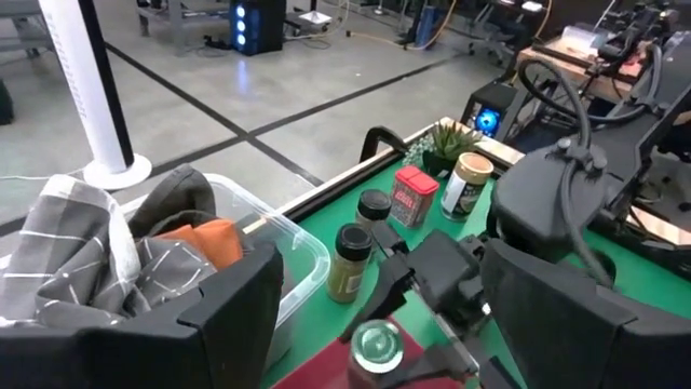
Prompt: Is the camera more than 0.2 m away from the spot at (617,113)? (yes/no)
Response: yes

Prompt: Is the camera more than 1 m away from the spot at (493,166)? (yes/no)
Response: no

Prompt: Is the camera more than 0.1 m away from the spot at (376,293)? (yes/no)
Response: yes

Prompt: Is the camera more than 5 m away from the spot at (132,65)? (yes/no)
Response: no

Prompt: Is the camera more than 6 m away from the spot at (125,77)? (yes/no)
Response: no

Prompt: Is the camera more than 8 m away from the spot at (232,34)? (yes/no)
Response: no

